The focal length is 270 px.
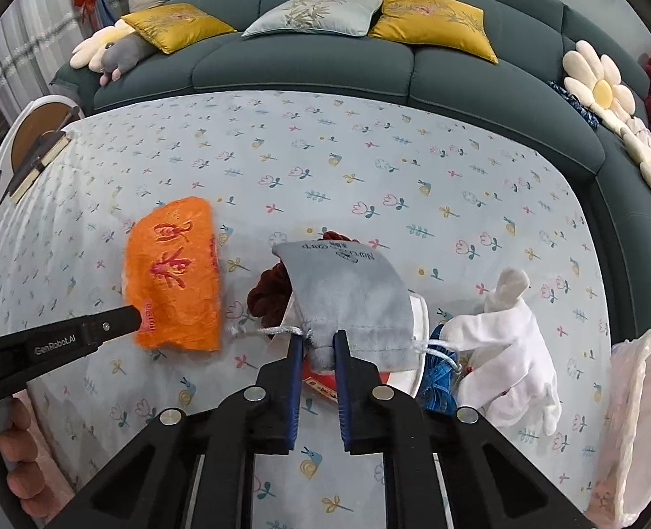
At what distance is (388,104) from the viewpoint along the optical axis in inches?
13.41

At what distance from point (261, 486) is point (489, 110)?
2.798 feet

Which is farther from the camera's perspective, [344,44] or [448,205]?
[344,44]

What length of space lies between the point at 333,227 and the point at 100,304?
0.762ft

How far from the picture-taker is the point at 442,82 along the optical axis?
0.56 m

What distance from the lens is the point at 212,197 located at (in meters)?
0.25

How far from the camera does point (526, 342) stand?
0.467 ft

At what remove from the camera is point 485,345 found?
0.486ft

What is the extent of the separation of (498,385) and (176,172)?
1.203 feet

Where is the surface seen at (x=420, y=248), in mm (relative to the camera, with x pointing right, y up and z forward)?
(78, 13, 218)

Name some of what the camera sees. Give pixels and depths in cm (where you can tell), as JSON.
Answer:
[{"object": "teal sofa", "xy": [318, 64], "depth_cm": 61.7}, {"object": "white glove", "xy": [513, 343], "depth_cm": 14.3}, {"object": "open white plastic bag", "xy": [633, 419]}, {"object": "grey drawstring pouch", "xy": [344, 290], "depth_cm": 13.4}, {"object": "blue scrap", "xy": [440, 374], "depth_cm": 15.0}]

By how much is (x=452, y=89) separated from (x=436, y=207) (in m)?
0.57

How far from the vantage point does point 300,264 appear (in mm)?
139

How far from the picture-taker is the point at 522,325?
0.15m

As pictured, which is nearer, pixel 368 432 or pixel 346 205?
pixel 368 432

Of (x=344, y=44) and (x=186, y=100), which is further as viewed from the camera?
(x=344, y=44)

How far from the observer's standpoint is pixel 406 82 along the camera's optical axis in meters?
0.60

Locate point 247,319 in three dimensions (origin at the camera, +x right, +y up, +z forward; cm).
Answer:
(-5.6, -3.9, 19.1)
